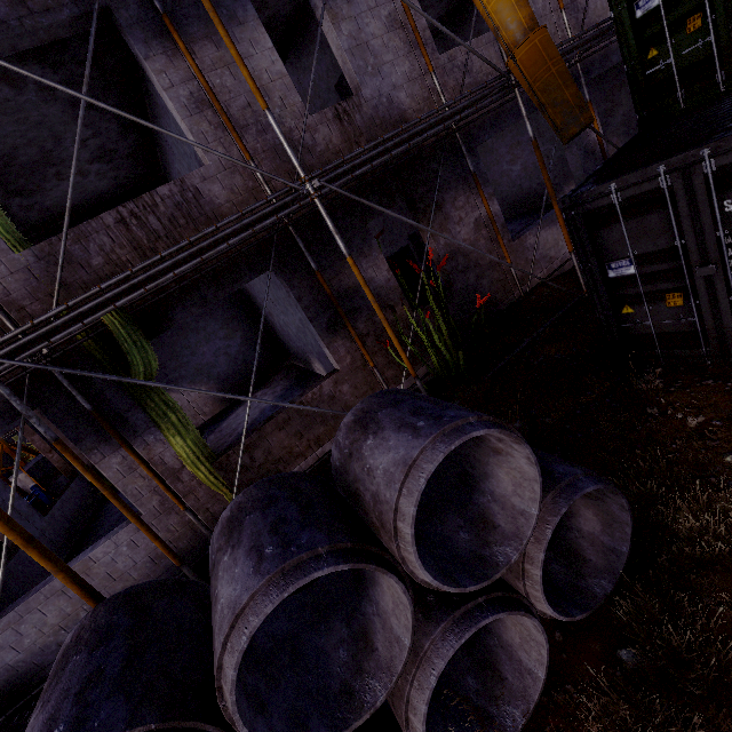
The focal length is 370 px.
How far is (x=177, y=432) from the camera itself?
5914 millimetres

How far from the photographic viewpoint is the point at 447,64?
7281mm

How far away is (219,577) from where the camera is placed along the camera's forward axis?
2.40 meters

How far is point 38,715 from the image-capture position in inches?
80.9

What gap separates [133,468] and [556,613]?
5.91 m

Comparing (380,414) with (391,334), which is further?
(391,334)

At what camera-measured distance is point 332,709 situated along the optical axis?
2.32m

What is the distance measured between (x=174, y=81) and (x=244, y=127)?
1.07m

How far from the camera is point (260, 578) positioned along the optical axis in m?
2.04

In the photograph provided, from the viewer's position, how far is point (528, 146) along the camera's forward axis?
14.4 metres

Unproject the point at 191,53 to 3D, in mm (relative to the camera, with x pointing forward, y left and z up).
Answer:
(5492, 2617, 4694)

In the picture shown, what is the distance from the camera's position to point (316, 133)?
637 cm

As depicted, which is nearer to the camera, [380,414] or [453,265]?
[380,414]

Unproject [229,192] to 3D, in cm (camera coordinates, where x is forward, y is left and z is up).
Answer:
(590, 220, 279)

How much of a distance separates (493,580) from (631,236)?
13.7 feet

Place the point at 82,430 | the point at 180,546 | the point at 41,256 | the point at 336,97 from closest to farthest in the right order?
the point at 41,256, the point at 82,430, the point at 180,546, the point at 336,97

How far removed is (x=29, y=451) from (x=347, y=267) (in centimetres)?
1803

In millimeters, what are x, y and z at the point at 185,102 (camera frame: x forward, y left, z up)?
(5527, 2720, 3981)

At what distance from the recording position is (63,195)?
392 inches

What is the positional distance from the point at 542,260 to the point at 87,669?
9976 millimetres

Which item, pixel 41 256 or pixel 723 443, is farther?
pixel 41 256

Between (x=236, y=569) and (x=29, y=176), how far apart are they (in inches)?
426

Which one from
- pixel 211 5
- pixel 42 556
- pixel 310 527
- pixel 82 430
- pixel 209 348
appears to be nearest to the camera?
pixel 310 527
